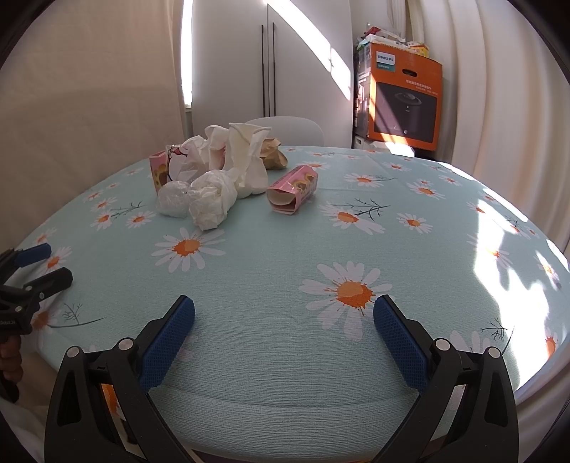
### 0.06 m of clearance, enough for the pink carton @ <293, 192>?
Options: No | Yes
Yes

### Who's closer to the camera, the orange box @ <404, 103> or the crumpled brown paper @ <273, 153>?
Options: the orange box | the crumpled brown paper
the crumpled brown paper

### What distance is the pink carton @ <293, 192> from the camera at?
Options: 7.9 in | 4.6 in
7.9 in

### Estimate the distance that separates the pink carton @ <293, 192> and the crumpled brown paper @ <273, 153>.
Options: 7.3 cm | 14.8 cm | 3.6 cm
14.8 cm

